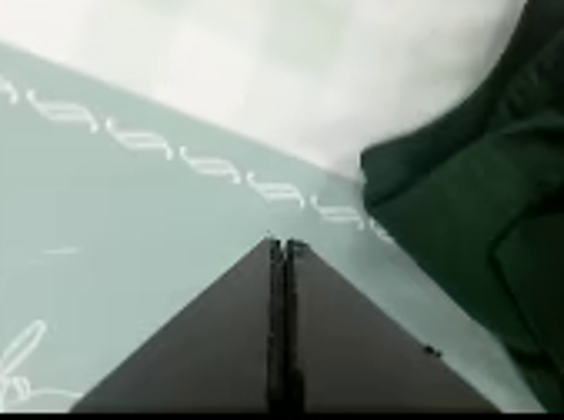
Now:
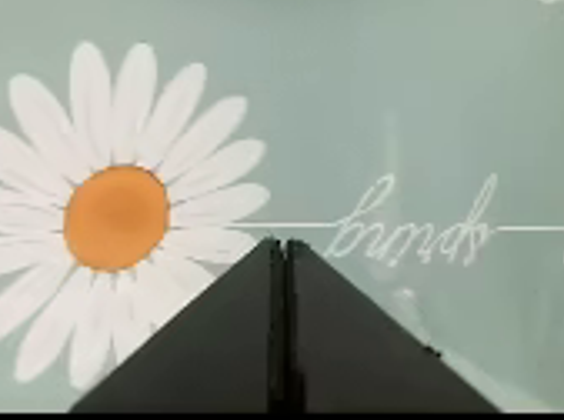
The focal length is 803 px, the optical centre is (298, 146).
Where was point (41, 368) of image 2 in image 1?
out of view
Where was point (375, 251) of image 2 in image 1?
out of view
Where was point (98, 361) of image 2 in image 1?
out of view
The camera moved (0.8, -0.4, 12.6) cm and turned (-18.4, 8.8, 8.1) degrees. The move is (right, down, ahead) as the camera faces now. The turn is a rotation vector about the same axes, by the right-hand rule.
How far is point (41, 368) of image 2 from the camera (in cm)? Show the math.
Same point in image 1: out of view, so can't triangulate
Depth by eye ~ 26.5 cm
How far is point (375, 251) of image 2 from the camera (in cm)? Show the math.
Same point in image 1: out of view, so can't triangulate
Depth by eye ~ 33.8 cm
